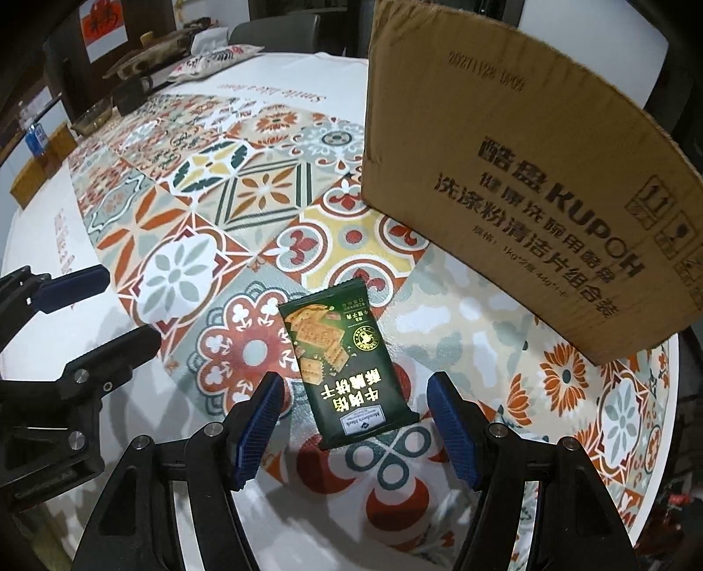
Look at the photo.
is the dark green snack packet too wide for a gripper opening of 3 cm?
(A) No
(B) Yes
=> B
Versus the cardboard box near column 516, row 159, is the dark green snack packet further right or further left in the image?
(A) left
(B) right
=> A
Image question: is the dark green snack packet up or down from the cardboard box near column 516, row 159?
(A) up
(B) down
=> B
